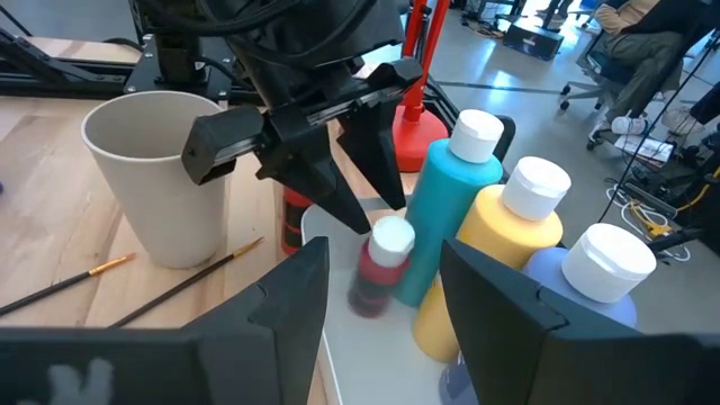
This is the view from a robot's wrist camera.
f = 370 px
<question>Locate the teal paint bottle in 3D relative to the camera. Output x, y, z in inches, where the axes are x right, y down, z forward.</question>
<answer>(2.5, -0.9, 8.7)</answer>
